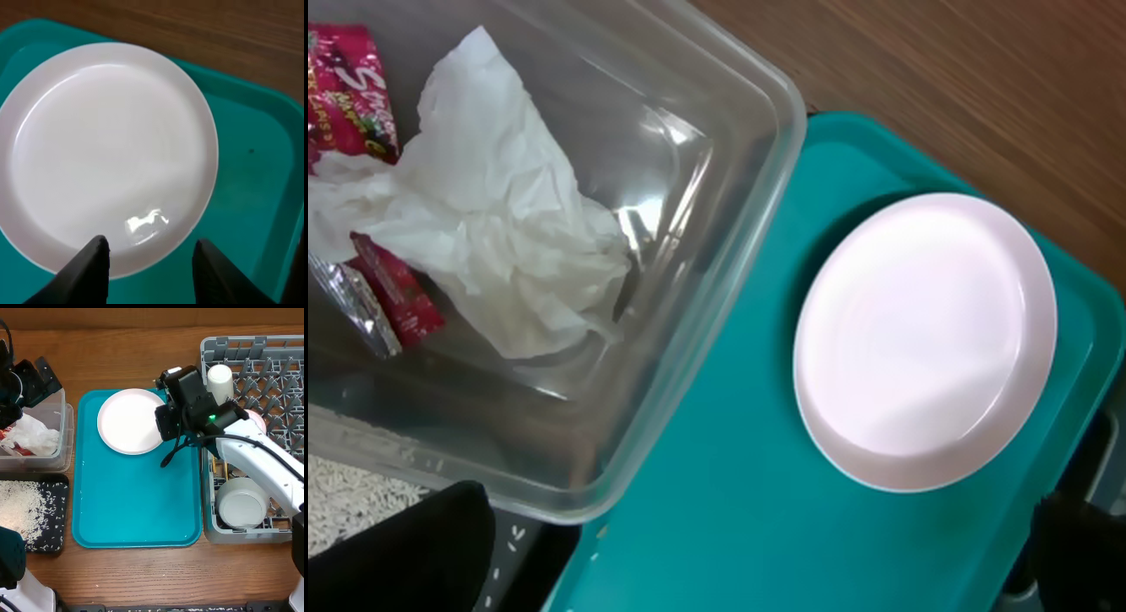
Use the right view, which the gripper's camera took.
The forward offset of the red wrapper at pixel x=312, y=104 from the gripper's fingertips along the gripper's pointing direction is 17 cm.
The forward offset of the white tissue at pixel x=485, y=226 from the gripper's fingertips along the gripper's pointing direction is 16 cm.
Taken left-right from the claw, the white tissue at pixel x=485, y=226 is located 12 cm left.
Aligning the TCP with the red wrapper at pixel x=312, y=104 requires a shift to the left.
